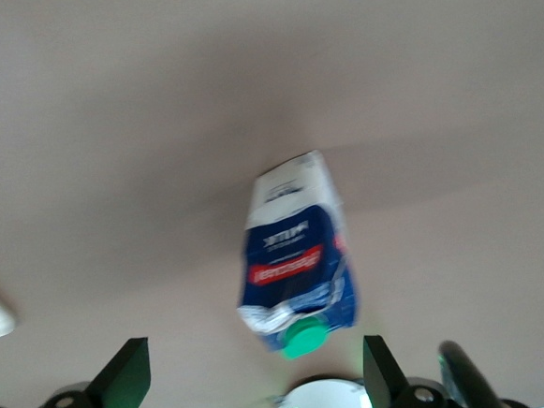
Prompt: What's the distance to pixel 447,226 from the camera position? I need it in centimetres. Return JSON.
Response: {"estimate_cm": 44.2}

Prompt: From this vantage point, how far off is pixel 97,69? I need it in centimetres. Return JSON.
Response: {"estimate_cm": 35.5}

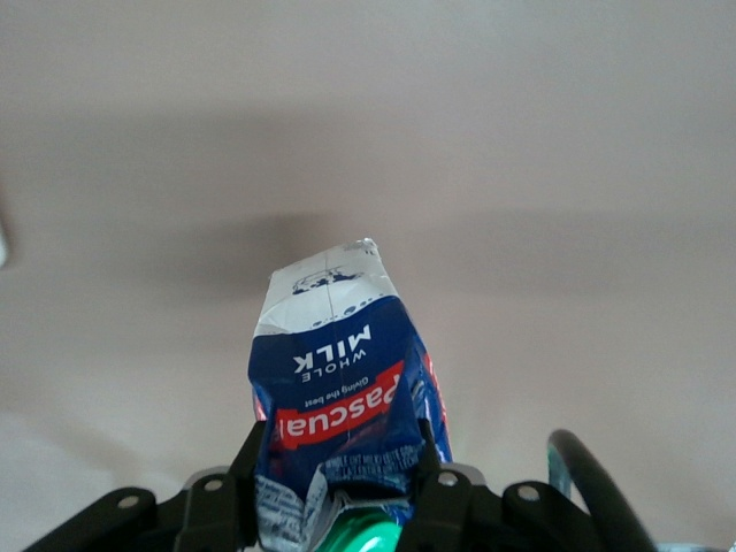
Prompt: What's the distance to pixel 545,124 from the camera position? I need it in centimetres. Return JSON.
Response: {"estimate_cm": 41.3}

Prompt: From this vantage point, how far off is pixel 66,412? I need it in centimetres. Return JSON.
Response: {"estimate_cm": 55.9}

